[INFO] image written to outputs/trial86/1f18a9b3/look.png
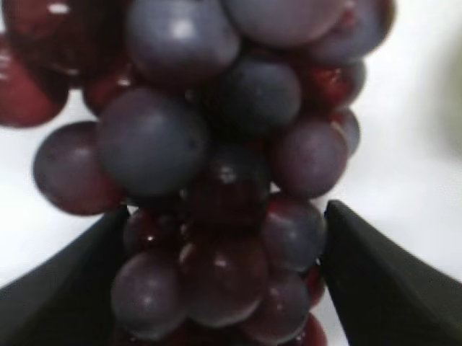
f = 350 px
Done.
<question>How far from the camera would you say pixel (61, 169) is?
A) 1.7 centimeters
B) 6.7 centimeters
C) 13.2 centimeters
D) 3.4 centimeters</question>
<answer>B</answer>
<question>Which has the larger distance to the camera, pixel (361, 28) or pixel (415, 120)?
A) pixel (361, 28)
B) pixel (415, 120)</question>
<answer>B</answer>
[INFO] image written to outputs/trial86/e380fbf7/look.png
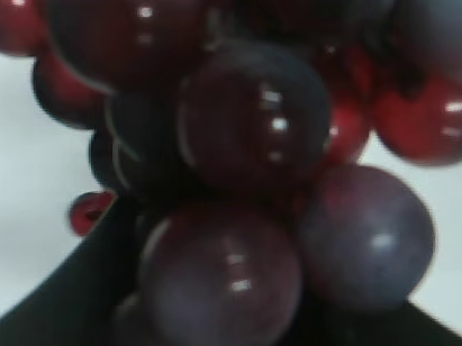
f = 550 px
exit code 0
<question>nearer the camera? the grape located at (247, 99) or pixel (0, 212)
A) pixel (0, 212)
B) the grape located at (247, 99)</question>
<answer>B</answer>
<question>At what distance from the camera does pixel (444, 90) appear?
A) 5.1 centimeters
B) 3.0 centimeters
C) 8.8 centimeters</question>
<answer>C</answer>
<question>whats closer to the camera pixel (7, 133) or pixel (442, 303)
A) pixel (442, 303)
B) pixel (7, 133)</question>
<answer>B</answer>
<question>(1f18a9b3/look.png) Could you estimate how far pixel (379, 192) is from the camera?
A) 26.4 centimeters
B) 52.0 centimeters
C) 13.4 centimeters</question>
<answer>C</answer>
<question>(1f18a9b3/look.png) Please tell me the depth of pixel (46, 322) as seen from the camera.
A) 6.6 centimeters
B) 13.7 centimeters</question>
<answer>A</answer>
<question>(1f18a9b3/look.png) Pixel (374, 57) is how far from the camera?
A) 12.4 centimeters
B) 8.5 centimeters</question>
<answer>A</answer>
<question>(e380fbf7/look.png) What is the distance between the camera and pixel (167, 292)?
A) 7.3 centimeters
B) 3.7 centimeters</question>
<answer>A</answer>
